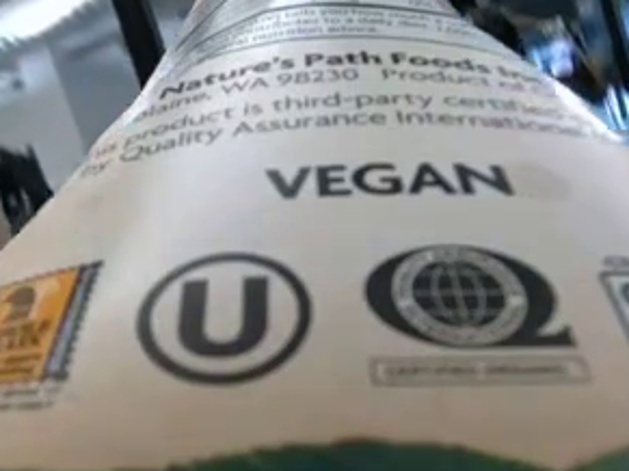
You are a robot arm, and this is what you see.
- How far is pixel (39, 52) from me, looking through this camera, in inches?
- Somewhere near 194.6 in.
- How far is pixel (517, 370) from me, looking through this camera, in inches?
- Somewhere near 1.8 in.
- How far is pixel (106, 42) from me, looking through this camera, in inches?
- Somewhere near 202.0 in.
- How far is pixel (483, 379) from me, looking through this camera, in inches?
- Somewhere near 1.7 in.
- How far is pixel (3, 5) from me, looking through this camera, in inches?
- Somewhere near 180.2 in.
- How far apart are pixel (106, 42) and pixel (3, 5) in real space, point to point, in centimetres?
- They're about 79.1 cm apart.
